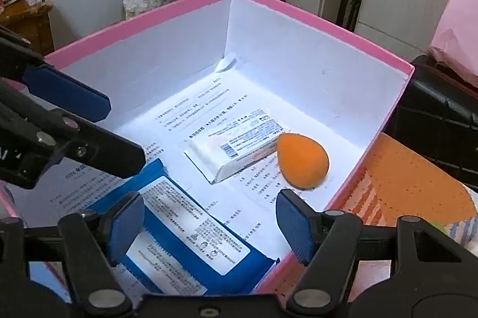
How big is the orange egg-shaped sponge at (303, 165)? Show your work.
True size ≈ 4.6 cm
Opposite edges: (303, 135), (303, 189)
Size in the image = 189 − 135 = 54 px
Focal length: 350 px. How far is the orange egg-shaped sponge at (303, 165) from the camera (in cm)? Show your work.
Distance = focal length × true size / size in the image = 350 × 4.6 / 54 = 29.8 cm
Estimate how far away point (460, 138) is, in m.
0.66
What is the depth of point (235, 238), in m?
0.24
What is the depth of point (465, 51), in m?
0.64
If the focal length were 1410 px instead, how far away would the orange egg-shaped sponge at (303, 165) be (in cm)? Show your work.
Distance = focal length × true size / size in the image = 1410 × 4.6 / 54 = 120.1 cm
